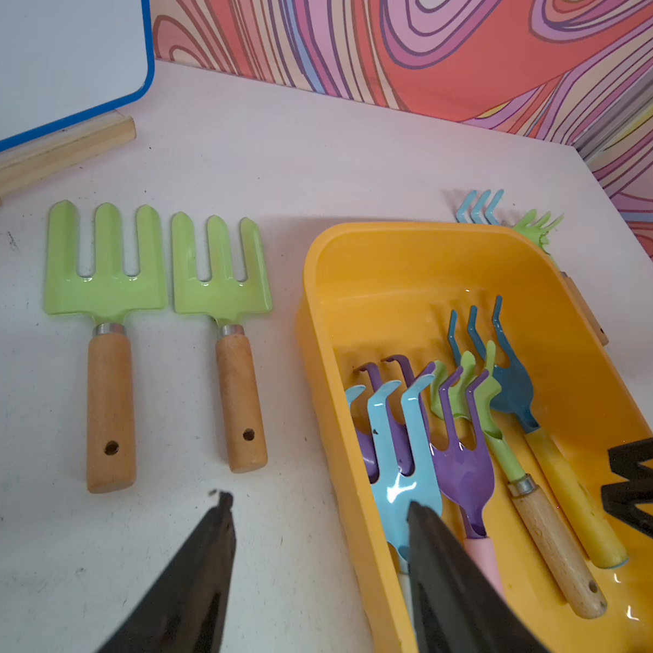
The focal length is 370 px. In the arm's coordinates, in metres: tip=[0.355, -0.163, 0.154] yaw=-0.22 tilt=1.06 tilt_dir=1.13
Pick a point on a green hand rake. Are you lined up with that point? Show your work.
Green hand rake: at (107, 293)
Where the gripper would land if it went straight down: (230, 544)
Error right in the picture ≈ -0.096 m
Error up in the picture ≈ 0.132 m
Picture right, in the arm's axes = (cos(yaw), sin(yaw)) = (cos(-0.22), sin(-0.22)) = (0.976, -0.218)
Picture up, in the arm's axes = (-sin(yaw), cos(yaw)) = (0.218, 0.976)
Move = error right × picture right + error up × picture up = -0.096 × (0.976, -0.218) + 0.132 × (0.218, 0.976) = (-0.065, 0.150) m
Target = tip + move = (0.355, -0.163) + (-0.065, 0.150) = (0.290, -0.013) m
Length of the move = √((-0.065)² + 0.150²) = 0.163 m
Lined up (within 0.02 m)? 0.163 ≥ 0.02, so no
